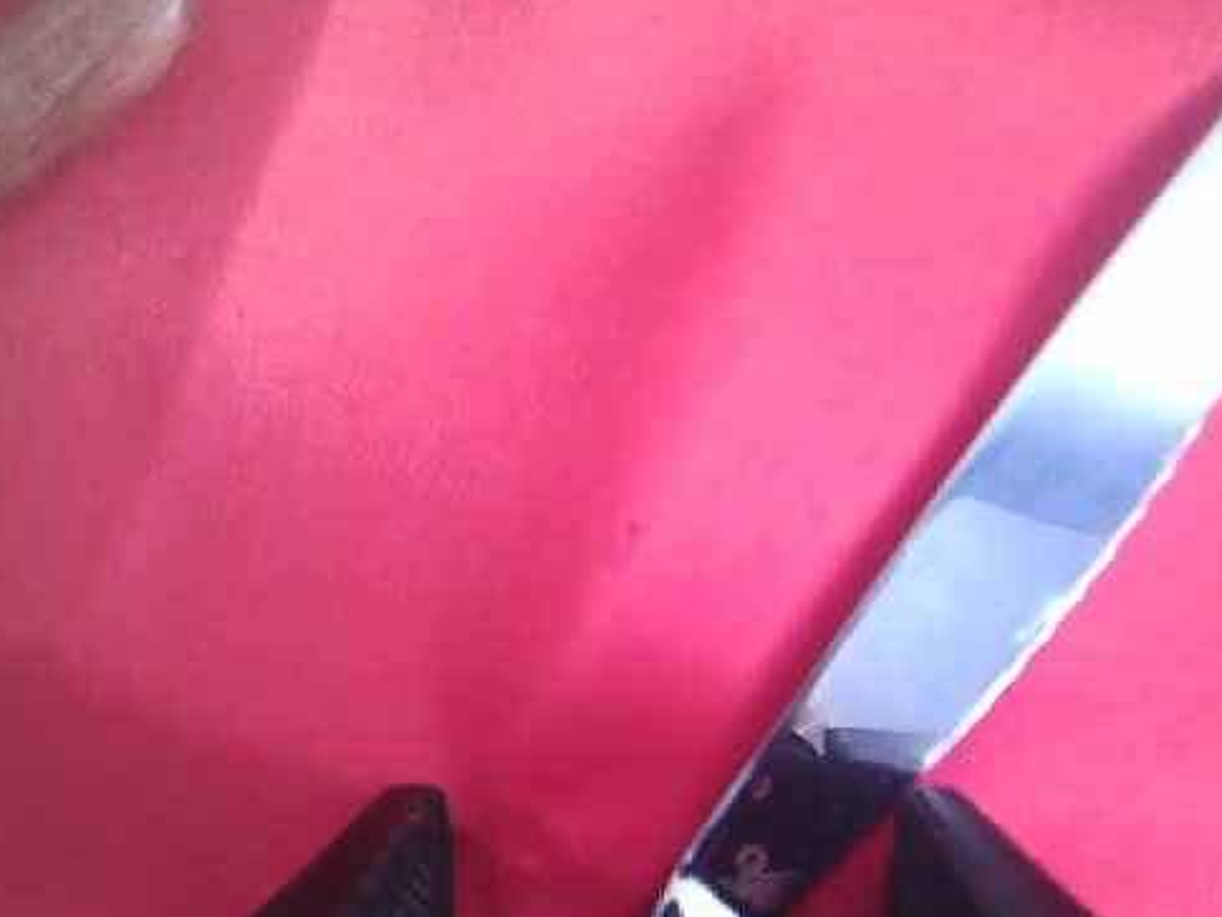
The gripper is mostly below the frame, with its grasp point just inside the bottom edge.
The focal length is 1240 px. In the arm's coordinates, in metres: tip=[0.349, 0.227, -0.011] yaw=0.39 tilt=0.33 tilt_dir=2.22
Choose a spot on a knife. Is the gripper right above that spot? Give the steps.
Knife: pixel (1051, 458)
Where the gripper would land: (683, 878)
Offset right in the image: about 0.034 m
Offset up in the image: about 0.041 m
Image right, in the arm's axes = (cos(yaw), sin(yaw)) = (cos(0.39), sin(0.39)) = (0.925, 0.380)
Image up, in the arm's axes = (-sin(yaw), cos(yaw)) = (-0.380, 0.925)
Move = offset right * image right + offset up * image up = 0.034 * (0.925, 0.380) + 0.041 * (-0.380, 0.925) = (0.016, 0.051) m
Goal = tip + move = (0.349, 0.227) + (0.016, 0.051) = (0.365, 0.278) m
Distance to move = sqrt(0.016^2 + 0.051^2) = 0.053 m
Lined up (within 0.02 m)? 0.053 >= 0.02, so no
